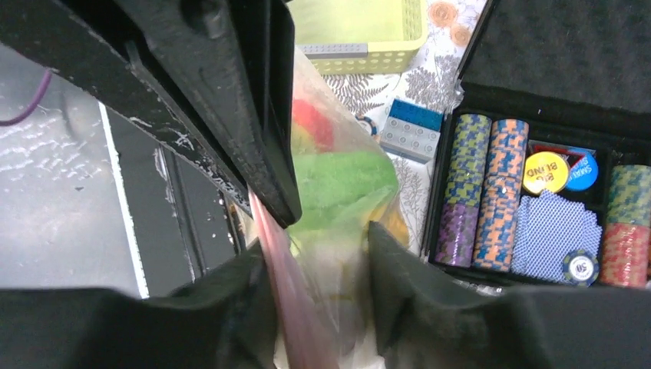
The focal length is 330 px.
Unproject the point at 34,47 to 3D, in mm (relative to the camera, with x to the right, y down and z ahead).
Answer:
(-60, -29, 67)

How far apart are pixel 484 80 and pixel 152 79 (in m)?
0.391

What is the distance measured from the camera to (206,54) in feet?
0.247

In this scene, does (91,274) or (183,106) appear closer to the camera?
(183,106)

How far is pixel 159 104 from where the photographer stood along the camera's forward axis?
0.083 meters

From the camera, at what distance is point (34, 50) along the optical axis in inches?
2.66

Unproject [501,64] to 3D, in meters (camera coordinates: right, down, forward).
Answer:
(0.192, -0.138, 0.366)

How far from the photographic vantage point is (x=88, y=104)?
446mm

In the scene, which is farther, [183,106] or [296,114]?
[296,114]

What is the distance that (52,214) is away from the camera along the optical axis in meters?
0.428

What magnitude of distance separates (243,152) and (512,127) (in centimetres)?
37.0

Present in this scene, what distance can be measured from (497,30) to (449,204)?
0.188m

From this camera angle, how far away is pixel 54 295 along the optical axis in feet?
0.112

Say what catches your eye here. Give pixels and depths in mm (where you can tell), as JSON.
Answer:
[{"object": "zipper", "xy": [269, 246], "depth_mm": 108}, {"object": "green leaf", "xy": [338, 181]}]

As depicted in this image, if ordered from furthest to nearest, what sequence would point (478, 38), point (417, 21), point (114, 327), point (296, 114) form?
point (417, 21), point (478, 38), point (296, 114), point (114, 327)

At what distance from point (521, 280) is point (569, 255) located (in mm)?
66

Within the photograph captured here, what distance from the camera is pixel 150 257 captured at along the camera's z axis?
1.366 ft

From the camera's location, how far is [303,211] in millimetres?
133
